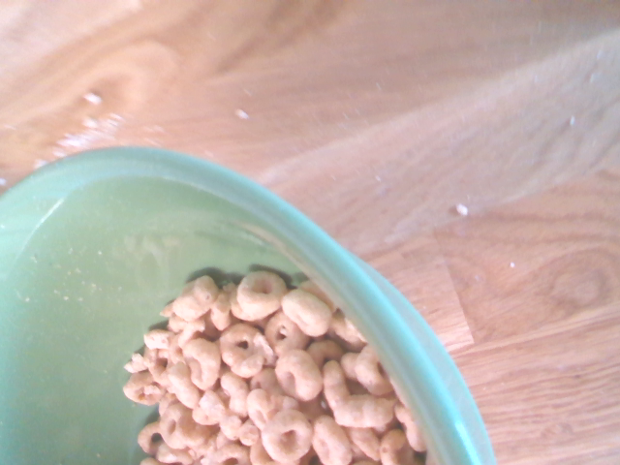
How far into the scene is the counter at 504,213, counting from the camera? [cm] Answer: approx. 23.4 centimetres
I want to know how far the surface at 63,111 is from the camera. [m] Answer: approx. 0.287 metres
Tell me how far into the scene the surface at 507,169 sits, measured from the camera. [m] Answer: approx. 0.235 metres
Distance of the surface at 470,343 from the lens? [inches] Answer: approx. 9.1 inches
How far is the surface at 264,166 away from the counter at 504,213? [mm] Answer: approx. 103 millimetres
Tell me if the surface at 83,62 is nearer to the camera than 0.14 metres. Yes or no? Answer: no
